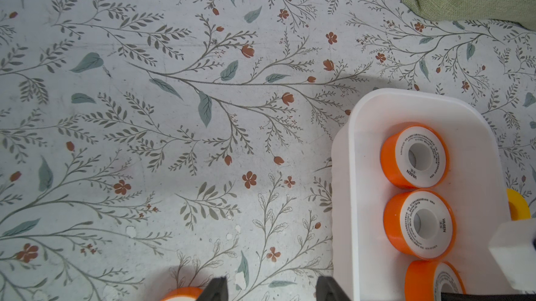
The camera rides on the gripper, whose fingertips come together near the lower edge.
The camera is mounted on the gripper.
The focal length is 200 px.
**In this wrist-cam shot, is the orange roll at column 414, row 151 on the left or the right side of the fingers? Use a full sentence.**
In this image, the orange roll at column 414, row 151 sits on the gripper's right.

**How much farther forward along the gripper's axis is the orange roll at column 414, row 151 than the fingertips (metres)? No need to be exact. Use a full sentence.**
Along the gripper's pointing direction, the orange roll at column 414, row 151 lies ahead of the fingertips by 0.16 meters.

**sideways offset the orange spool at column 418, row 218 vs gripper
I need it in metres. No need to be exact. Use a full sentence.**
Lining my fingers up with the orange spool at column 418, row 218 takes a sideways move of 0.16 meters to the right.

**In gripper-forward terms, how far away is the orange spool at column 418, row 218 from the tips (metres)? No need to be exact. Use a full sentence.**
Along the gripper's pointing direction, the orange spool at column 418, row 218 lies ahead of the fingertips by 0.12 meters.

